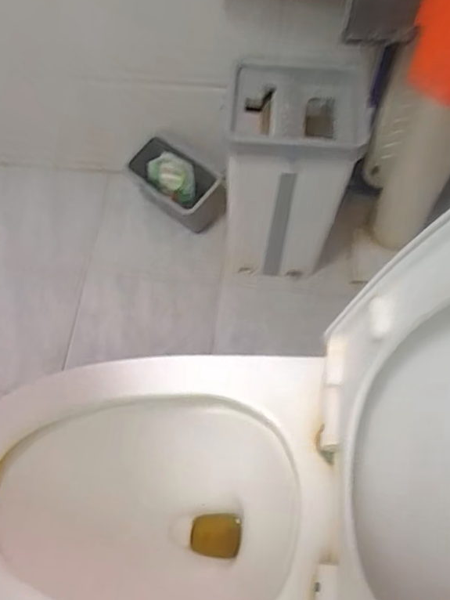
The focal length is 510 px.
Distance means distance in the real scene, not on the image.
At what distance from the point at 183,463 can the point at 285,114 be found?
0.67 m

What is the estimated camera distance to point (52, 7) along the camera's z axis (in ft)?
3.50

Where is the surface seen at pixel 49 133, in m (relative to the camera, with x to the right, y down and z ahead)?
(-0.425, -0.392, 1.290)

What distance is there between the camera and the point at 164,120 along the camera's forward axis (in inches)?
46.61

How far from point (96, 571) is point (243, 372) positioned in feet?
1.21

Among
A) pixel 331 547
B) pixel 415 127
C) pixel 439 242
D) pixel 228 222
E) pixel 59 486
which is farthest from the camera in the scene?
pixel 228 222

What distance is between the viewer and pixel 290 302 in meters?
1.15

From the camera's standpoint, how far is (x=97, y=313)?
1.13m

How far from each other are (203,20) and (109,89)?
0.943 feet

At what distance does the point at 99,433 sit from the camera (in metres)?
0.70

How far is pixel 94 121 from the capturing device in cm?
123.5

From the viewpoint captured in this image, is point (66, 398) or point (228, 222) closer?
point (66, 398)

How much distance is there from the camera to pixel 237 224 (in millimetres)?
1182

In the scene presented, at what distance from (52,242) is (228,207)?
40.9cm

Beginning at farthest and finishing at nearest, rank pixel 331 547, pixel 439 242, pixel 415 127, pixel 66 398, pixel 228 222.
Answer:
pixel 228 222
pixel 415 127
pixel 66 398
pixel 331 547
pixel 439 242

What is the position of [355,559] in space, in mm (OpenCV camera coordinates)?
(123, 244, 454)

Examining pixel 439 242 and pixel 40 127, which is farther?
pixel 40 127

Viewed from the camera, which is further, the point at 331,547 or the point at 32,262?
the point at 32,262

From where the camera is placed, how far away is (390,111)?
108.2 cm

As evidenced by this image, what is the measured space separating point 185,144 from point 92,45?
0.850 ft

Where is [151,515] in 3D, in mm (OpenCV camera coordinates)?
(-108, 314, 707)

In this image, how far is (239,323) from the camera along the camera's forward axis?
1132mm

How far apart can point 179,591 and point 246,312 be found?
61.3 cm
